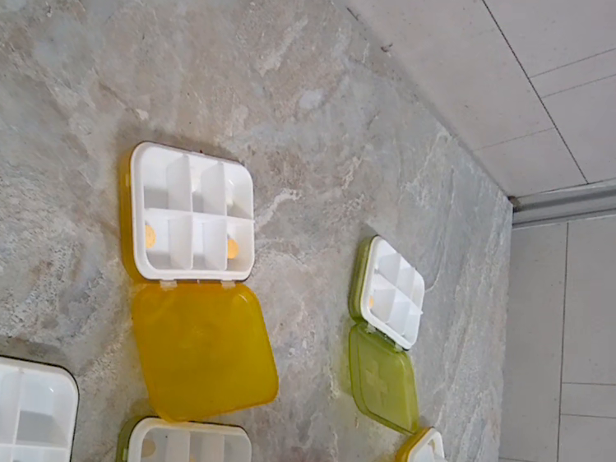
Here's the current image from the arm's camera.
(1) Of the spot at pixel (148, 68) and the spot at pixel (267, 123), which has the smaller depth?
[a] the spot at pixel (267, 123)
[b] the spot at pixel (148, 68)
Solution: [b] the spot at pixel (148, 68)
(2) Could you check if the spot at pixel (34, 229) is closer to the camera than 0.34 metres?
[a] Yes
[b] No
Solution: [a] Yes
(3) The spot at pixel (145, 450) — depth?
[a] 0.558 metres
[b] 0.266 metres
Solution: [b] 0.266 metres
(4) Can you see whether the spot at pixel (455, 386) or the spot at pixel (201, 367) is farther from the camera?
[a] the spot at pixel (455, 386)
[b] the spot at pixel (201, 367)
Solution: [a] the spot at pixel (455, 386)
